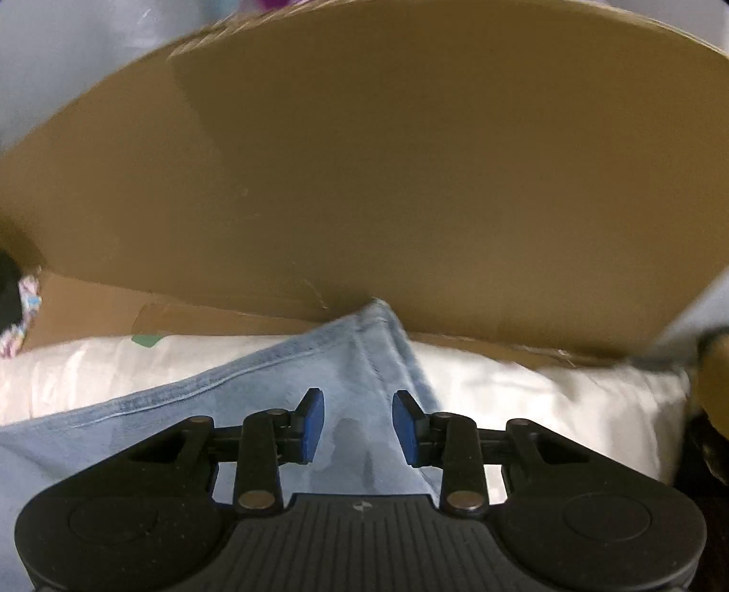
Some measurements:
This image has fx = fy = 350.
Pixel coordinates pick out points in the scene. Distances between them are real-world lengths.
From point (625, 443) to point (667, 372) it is 3 in.
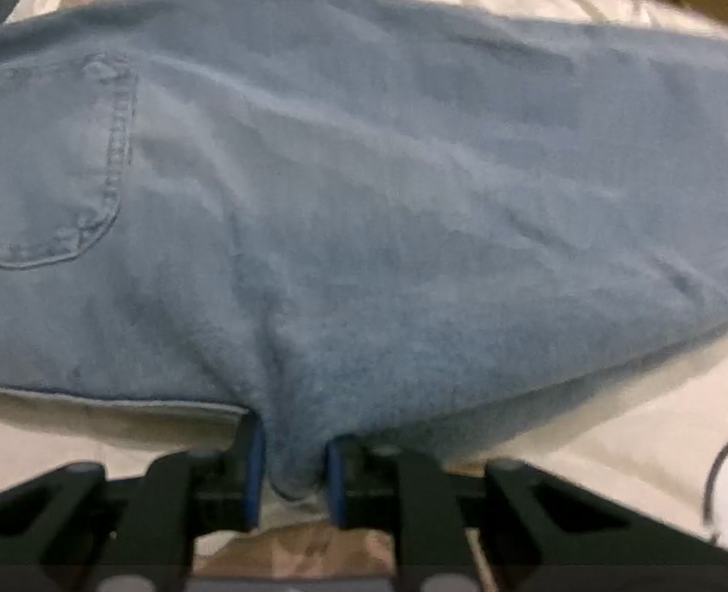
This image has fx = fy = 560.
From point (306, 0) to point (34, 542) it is 11 in.
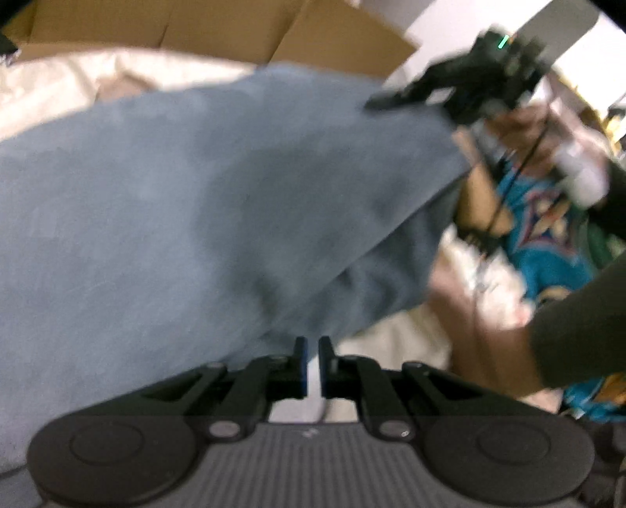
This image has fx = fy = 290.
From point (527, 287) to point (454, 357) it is 18 in.
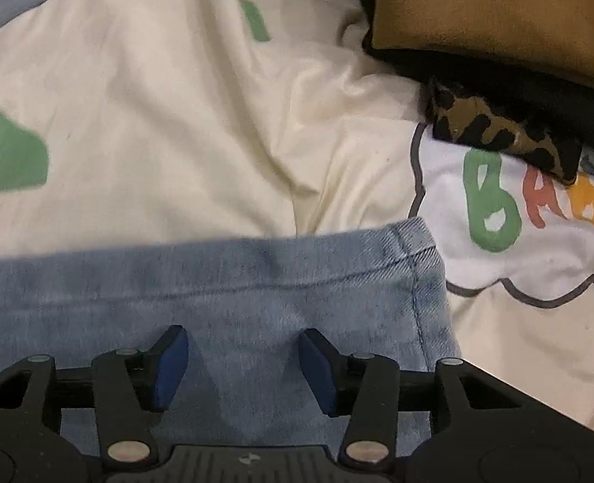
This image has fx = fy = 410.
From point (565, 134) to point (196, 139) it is 7 in.
